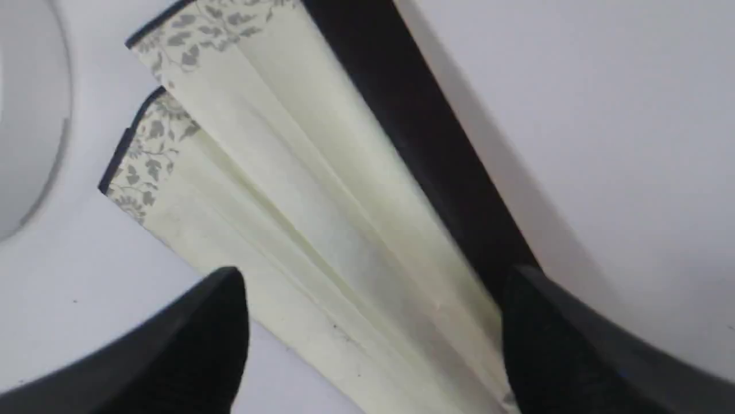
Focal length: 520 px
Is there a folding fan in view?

yes

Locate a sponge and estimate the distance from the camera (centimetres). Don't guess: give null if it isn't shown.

null

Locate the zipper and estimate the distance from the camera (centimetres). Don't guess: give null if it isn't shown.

null

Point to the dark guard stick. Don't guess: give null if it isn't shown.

425,149

